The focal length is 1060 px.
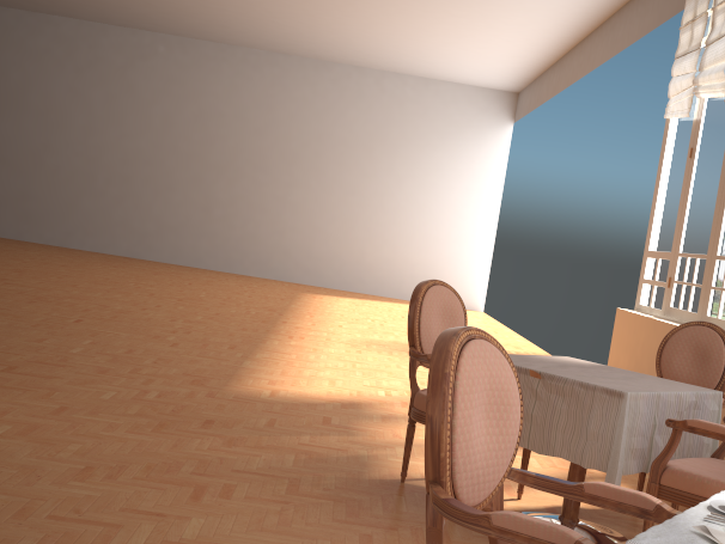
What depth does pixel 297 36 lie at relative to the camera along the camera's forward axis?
55.6 feet

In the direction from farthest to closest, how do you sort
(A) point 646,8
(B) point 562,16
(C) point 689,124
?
(B) point 562,16 → (A) point 646,8 → (C) point 689,124

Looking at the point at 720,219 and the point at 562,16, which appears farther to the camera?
the point at 562,16

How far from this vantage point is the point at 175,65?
62.1 feet

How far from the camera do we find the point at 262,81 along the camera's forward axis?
18.9 meters

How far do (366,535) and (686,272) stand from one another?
4553 millimetres

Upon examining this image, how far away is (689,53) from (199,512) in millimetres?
5991

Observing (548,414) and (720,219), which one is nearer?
(548,414)

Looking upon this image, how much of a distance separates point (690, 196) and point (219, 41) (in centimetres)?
1244

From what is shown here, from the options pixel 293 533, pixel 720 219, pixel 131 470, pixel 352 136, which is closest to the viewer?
pixel 293 533

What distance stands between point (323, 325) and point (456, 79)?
817 centimetres

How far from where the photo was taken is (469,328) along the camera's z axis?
2.29 m

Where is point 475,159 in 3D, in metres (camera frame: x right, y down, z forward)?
(2.04, -2.02, 19.03)

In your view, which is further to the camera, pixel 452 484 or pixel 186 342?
pixel 186 342

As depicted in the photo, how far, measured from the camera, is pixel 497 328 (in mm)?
15617

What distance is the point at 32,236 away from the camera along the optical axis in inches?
749

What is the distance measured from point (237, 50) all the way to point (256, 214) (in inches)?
115

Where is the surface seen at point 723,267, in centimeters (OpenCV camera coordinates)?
(239, -3, 693)

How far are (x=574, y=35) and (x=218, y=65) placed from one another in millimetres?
7621

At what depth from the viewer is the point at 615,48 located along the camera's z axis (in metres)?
11.6

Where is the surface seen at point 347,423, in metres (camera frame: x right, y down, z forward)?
(-0.08, 0.87, 6.07)

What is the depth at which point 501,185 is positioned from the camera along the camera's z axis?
1905 cm

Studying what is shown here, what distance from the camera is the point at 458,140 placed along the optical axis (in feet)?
62.4
